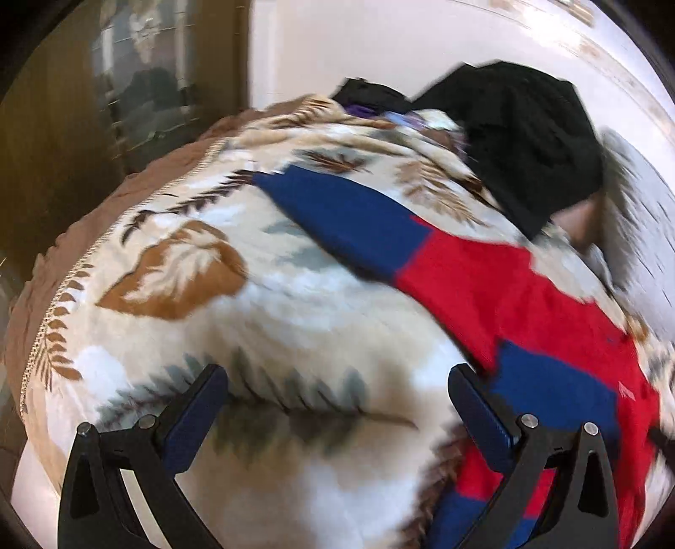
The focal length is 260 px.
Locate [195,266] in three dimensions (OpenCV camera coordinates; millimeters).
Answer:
(-117, -20, 192)

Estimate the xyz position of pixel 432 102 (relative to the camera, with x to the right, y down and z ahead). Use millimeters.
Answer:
(247, -487, 504)

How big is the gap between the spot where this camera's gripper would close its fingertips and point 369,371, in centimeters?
4.3

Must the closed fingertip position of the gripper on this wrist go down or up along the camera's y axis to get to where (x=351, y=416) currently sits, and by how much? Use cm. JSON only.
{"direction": "down", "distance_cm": 4.2}

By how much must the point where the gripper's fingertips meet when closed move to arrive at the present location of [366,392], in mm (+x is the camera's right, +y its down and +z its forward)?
(19, 30, 24)

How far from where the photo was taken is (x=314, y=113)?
427 mm

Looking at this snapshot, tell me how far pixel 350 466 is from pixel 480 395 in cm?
9.1

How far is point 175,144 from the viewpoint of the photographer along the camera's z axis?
0.64 meters

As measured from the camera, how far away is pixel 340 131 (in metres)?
0.42

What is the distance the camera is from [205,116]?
675mm

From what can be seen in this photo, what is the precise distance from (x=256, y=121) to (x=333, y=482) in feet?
1.68

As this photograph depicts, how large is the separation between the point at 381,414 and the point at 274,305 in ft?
0.36

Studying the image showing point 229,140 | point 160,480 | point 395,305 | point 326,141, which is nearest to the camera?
point 160,480

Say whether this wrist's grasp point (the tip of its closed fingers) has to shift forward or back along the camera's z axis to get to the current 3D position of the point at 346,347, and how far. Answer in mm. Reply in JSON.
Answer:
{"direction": "forward", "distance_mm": 45}

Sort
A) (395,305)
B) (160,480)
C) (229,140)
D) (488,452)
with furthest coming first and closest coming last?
(229,140)
(395,305)
(488,452)
(160,480)

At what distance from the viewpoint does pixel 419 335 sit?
0.17 meters

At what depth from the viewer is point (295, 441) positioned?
0.429ft

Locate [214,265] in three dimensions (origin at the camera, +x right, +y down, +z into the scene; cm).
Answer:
(-10.0, -2.1, 19.5)

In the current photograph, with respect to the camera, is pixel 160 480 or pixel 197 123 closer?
pixel 160 480

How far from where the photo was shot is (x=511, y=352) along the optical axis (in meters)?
0.17

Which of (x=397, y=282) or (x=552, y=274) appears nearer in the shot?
(x=397, y=282)

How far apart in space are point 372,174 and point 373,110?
35.3 centimetres

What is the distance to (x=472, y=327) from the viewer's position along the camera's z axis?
182 millimetres

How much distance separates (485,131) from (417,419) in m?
0.53

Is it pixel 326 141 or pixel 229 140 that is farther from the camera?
pixel 326 141

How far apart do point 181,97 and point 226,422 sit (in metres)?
0.92

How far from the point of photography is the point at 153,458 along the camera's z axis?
4.6cm
